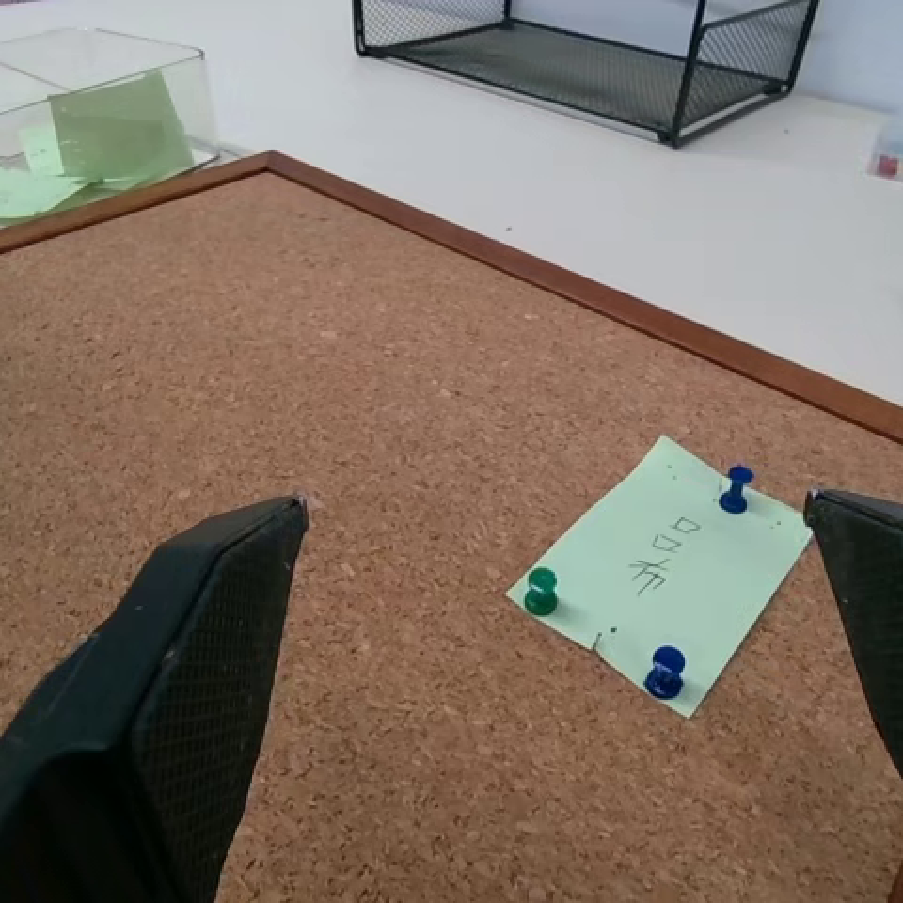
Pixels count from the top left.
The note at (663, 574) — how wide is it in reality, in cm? 5.1 cm
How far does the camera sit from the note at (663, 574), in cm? 18.6 cm
